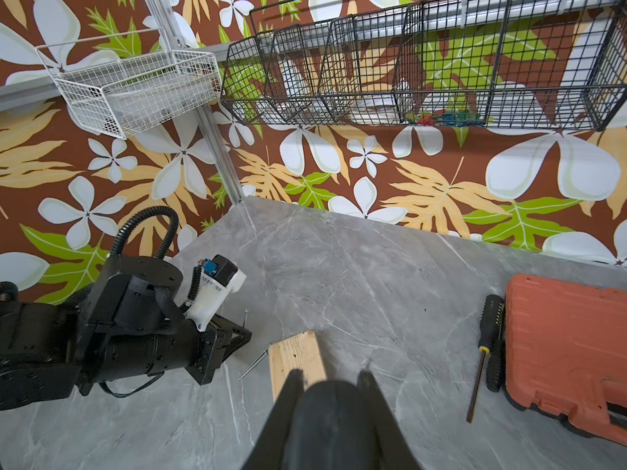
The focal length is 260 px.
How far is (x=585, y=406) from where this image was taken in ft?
0.893

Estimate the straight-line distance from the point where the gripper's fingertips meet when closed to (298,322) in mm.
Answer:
419

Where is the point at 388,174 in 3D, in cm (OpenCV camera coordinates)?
(17.6, -13.2, 60.8)

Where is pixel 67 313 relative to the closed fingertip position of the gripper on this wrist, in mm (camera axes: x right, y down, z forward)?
(-261, 25, 193)

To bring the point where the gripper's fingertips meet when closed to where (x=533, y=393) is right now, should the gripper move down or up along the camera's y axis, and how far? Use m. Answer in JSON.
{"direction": "down", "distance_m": 0.123}

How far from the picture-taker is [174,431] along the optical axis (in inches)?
16.11

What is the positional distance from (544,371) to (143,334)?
46.6cm

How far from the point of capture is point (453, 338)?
41.5cm

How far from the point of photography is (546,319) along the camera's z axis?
349mm

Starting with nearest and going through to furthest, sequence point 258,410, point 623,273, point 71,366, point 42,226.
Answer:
point 71,366 → point 258,410 → point 623,273 → point 42,226

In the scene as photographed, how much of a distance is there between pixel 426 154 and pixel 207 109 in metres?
0.618

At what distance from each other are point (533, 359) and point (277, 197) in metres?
0.720

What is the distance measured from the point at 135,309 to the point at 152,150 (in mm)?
556

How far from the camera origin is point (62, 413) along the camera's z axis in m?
0.472

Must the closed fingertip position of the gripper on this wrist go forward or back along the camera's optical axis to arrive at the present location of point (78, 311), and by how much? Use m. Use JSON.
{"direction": "forward", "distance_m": 0.201}

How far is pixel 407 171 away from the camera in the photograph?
1.895 feet

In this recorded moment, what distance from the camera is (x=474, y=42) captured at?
0.389 meters

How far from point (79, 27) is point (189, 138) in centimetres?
28.3

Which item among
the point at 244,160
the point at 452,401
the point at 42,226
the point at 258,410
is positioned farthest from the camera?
the point at 244,160

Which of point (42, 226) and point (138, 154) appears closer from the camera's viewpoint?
point (42, 226)

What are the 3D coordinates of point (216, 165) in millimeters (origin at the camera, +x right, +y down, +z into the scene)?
(-311, -208, 868)

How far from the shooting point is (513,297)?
0.387 meters

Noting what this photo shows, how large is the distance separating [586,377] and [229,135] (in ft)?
2.906

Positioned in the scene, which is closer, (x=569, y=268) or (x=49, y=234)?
(x=569, y=268)

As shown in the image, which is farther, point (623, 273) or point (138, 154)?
point (138, 154)

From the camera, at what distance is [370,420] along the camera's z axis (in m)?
0.068

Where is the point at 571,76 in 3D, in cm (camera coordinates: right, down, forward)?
(36.8, -21.0, 35.5)
